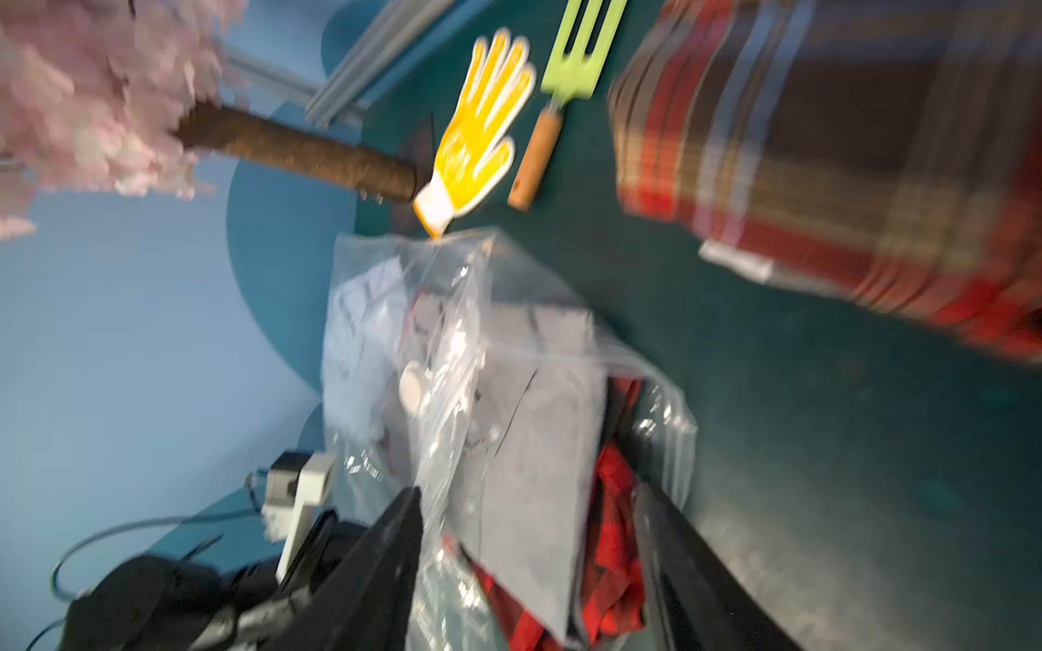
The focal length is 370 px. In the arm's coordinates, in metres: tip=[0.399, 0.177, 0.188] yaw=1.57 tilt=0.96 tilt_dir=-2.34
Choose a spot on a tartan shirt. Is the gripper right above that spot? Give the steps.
Tartan shirt: pixel (830, 132)
Spot straight below the gripper: (733, 436)
Offset right in the picture: about 0.062 m
Offset up in the picture: about 0.120 m
Picture right, in the arm's axes = (cos(yaw), sin(yaw)) = (cos(1.57), sin(1.57)) = (0.001, 1.000)
Picture up, in the arm's axes = (-sin(yaw), cos(yaw)) = (-1.000, 0.001)
Move = offset right * picture right + offset up * picture up = 0.062 * (0.001, 1.000) + 0.120 * (-1.000, 0.001) = (-0.120, 0.062) m
New position = tip + move = (0.399, 0.177) + (-0.120, 0.062) = (0.279, 0.239) m
Distance to move = sqrt((-0.120)^2 + 0.062^2) = 0.135 m
Lined up (within 0.02 m)? 0.135 >= 0.02, so no
